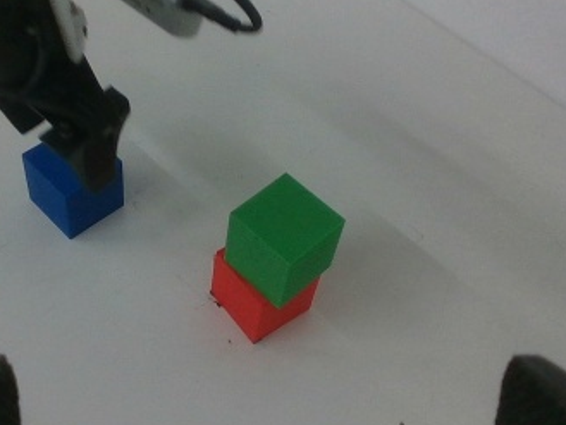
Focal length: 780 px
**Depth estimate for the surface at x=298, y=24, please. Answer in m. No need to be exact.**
Approximately 0.75 m.

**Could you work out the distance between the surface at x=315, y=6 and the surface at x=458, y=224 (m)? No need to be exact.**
My estimate is 0.27 m.

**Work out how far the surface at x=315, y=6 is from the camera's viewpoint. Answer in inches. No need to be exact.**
That's 30 in.

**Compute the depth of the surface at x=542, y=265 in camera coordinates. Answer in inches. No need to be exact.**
Approximately 24 in.

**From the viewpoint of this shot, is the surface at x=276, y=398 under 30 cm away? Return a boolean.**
false

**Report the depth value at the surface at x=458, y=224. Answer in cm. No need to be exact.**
That's 63 cm.

